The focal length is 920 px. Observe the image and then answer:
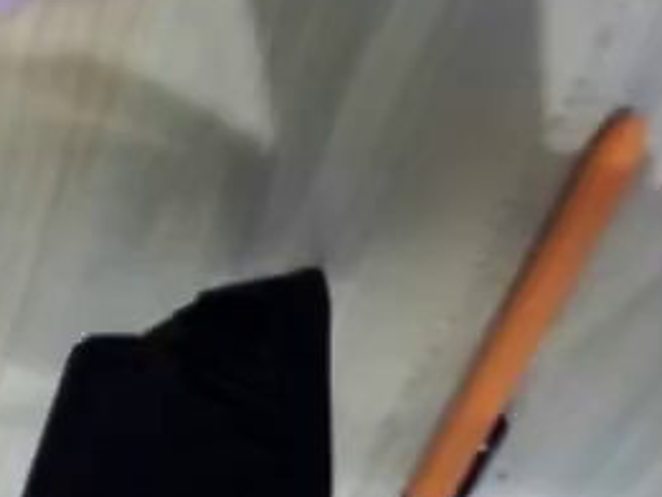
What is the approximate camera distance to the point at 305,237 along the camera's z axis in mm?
207

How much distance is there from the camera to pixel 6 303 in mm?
202

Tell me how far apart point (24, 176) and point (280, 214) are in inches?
2.14

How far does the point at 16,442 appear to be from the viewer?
0.219 m

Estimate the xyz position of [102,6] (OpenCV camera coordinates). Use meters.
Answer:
(-0.044, -0.047, 0.177)

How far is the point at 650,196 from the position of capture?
8.61 inches

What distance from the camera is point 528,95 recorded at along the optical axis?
0.659ft

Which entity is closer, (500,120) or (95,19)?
(95,19)

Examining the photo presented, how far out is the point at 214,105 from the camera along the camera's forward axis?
19.0 centimetres

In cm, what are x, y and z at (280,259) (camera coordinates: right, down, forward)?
(-1.1, 0.3, 20.9)

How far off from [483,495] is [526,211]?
0.086 meters

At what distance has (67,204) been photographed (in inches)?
7.63

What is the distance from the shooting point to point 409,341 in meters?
0.226

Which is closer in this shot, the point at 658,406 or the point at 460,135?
the point at 460,135

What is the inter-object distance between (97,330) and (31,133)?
4.9cm

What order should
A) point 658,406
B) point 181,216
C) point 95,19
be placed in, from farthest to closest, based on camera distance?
point 658,406 → point 181,216 → point 95,19

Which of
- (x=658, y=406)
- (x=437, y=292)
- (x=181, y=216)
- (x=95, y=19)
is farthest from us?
(x=658, y=406)

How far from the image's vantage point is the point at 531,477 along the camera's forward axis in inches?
9.99

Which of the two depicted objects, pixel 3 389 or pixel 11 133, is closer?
pixel 11 133

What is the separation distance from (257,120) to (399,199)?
0.123 ft

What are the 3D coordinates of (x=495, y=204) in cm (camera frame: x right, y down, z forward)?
(3.8, -1.0, 21.2)

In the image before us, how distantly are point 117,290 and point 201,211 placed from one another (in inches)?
1.04
